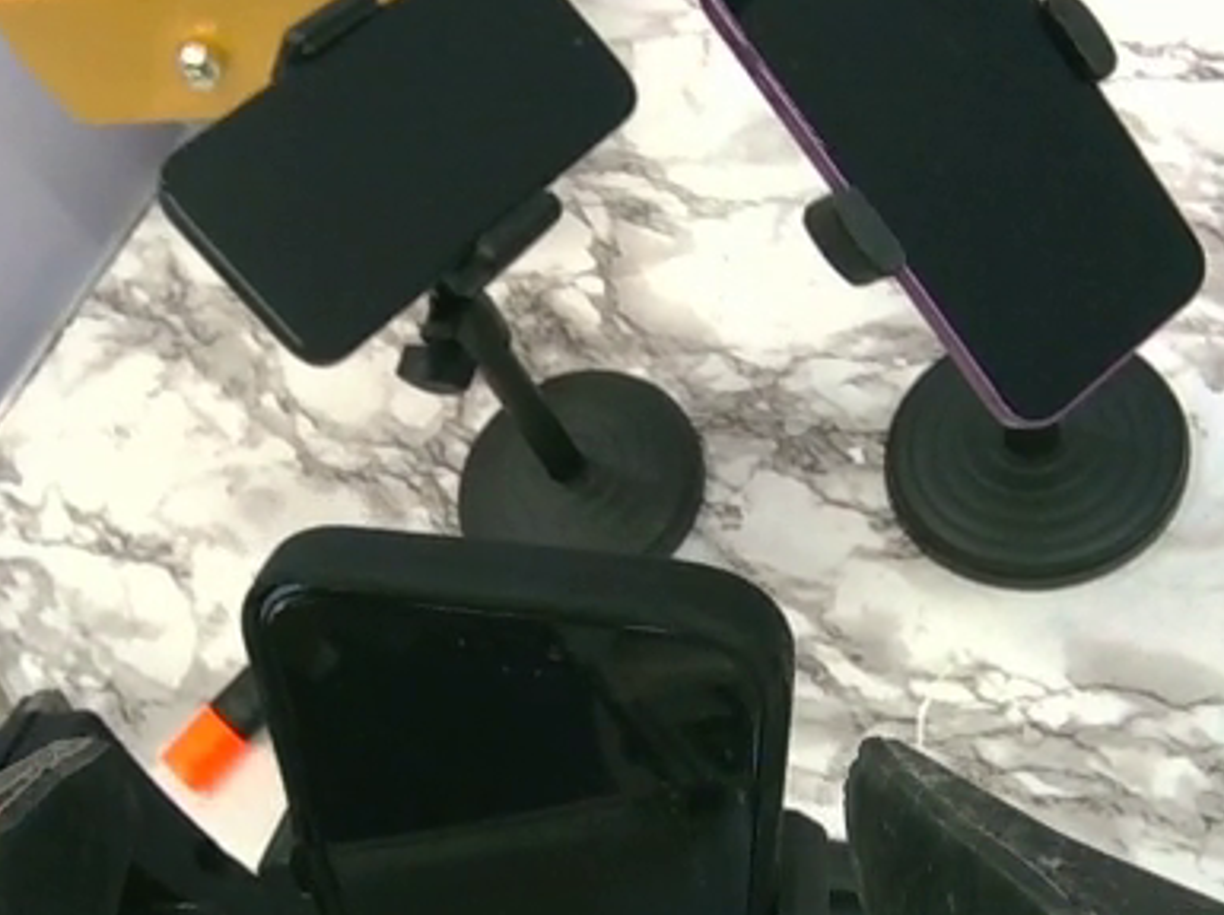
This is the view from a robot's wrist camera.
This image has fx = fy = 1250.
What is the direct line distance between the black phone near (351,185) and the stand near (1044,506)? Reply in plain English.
Measured in 3D, the distance from the black phone near (351,185) to the stand near (1044,506) is 29 cm.
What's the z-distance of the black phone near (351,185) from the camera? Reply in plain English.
The distance between the lens and the black phone near (351,185) is 35 cm.
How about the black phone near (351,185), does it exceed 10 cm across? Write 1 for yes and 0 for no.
0
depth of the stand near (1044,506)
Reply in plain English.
The depth at the stand near (1044,506) is 47 cm.
